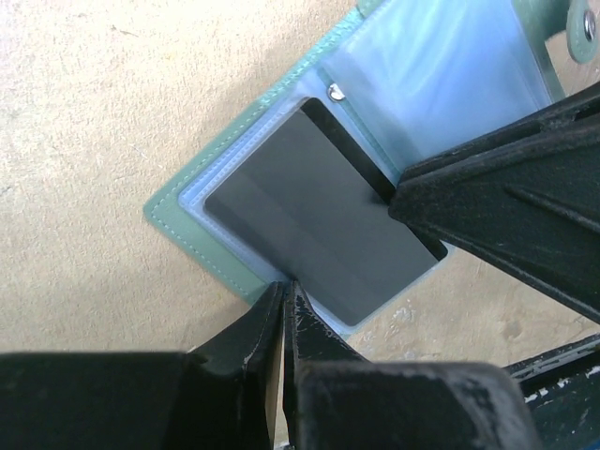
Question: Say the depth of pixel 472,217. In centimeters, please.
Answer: About 11.3 cm

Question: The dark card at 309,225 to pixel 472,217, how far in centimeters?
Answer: About 5.8 cm

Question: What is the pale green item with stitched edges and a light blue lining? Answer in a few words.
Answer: An open wallet or pouch

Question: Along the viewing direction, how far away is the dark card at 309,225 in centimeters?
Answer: About 14.2 cm

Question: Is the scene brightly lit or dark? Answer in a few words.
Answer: Brightly lit

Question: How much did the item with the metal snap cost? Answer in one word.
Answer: Unknown

